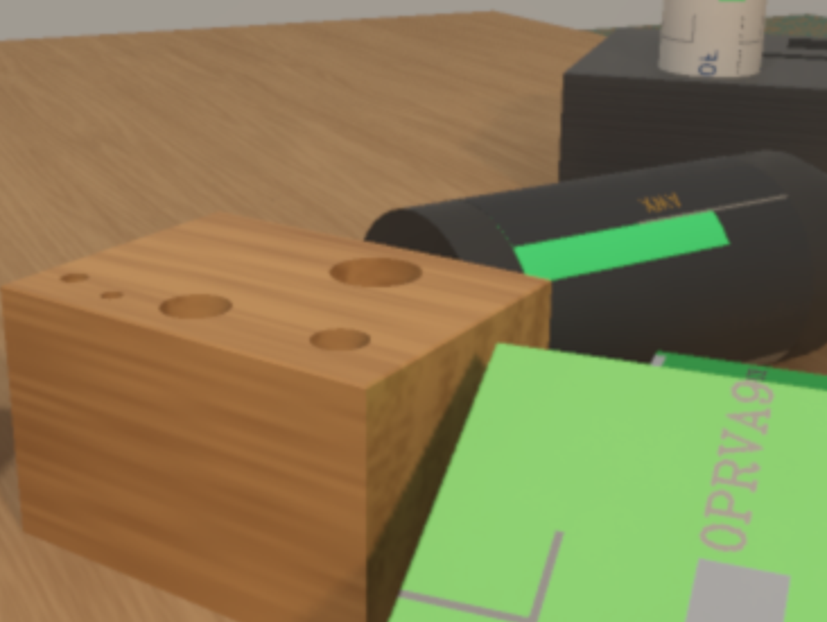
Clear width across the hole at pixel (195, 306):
0.014 m
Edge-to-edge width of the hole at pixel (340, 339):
0.011 m
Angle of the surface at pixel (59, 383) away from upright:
0°
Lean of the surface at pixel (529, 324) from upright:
0°
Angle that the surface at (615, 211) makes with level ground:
27°
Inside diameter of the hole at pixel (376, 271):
0.020 m
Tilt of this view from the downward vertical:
70°
